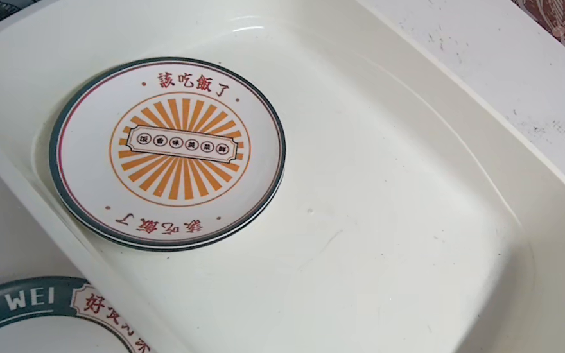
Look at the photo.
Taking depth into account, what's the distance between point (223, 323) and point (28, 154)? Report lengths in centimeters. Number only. 19.0
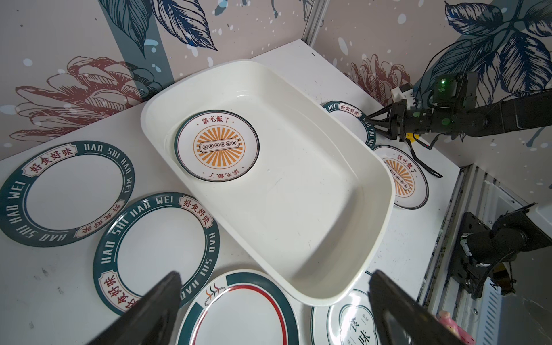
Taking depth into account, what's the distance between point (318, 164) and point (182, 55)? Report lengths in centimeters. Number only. 42.1
